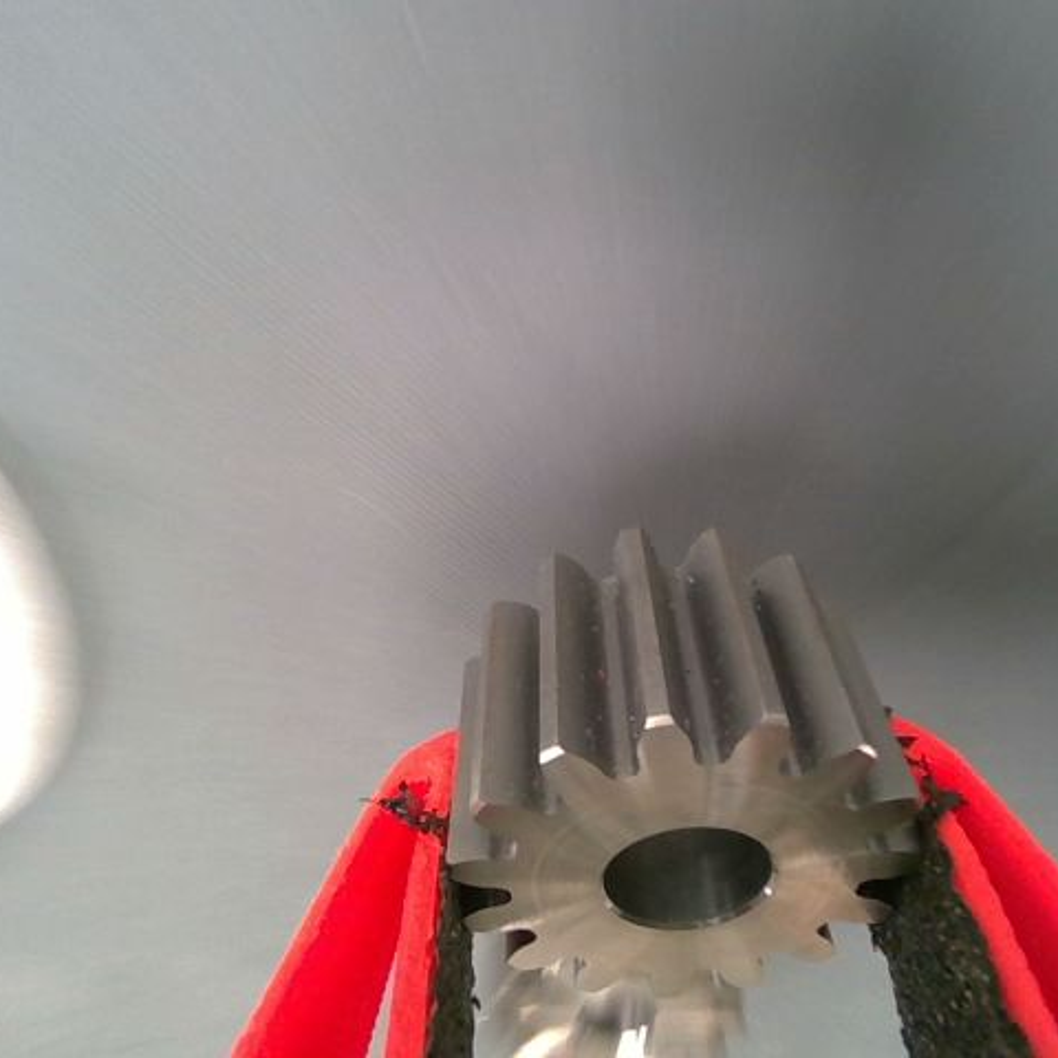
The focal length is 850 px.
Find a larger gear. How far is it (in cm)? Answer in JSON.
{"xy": [684, 783], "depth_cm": 6.9}
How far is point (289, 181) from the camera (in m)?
0.12
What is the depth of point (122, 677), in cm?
15.8
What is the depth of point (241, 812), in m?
0.18
